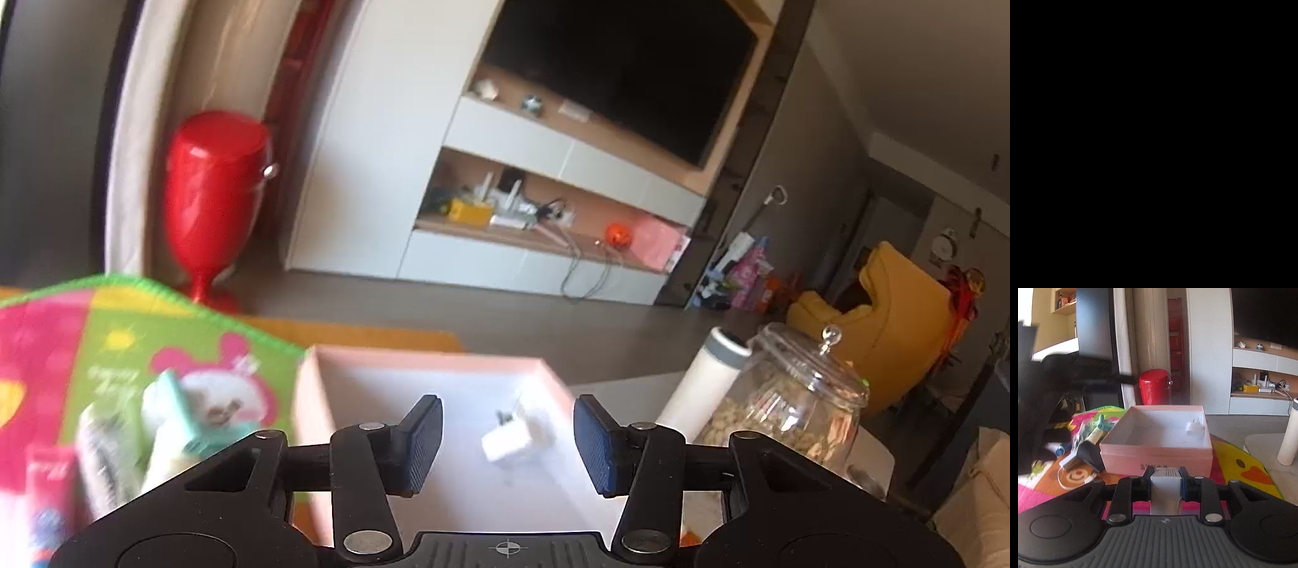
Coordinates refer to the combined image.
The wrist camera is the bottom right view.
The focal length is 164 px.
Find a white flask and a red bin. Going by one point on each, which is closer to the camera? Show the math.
White flask: pixel (1294, 432), depth ~ 40.1 cm
Red bin: pixel (1155, 387), depth ~ 123.4 cm
Compare the depths: 40.1 < 123.4
Answer: white flask
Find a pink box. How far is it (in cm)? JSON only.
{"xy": [1156, 456], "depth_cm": 27.5}
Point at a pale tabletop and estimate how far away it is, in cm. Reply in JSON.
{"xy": [1262, 441], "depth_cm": 59.3}
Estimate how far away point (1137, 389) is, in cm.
134.0
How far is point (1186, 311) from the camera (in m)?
1.41
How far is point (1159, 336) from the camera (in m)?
1.36
